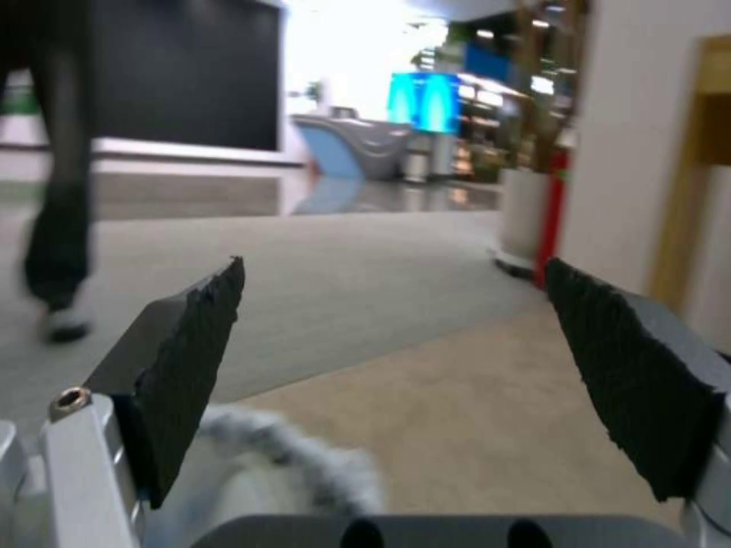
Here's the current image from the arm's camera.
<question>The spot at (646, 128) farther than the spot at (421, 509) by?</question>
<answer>0.77m</answer>
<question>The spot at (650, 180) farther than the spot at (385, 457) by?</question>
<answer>0.66m</answer>
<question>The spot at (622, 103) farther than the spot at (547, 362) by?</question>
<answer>0.27m</answer>
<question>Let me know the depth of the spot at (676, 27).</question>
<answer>1.38m</answer>
